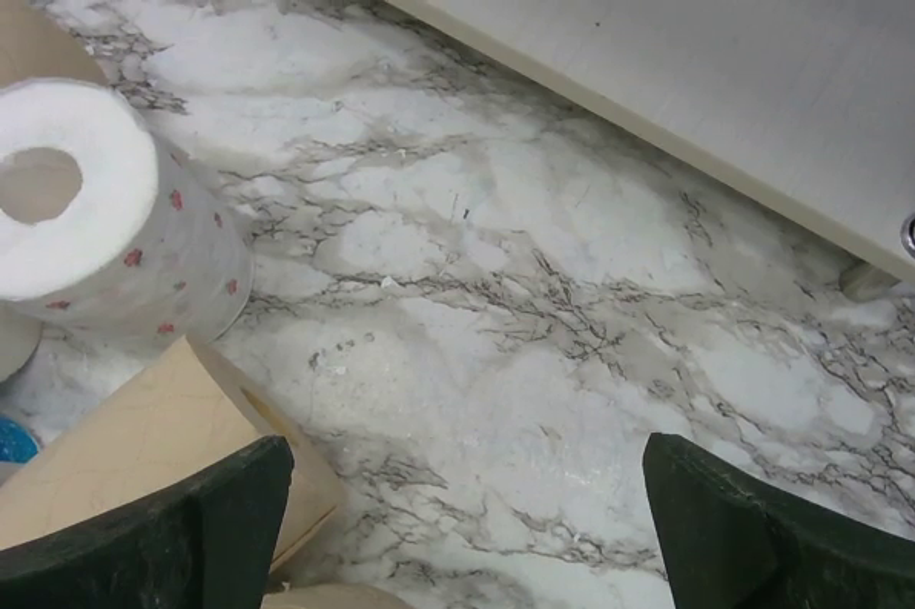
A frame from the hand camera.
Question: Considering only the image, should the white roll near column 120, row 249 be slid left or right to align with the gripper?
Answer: right

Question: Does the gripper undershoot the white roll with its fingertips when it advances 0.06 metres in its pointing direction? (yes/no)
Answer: Yes

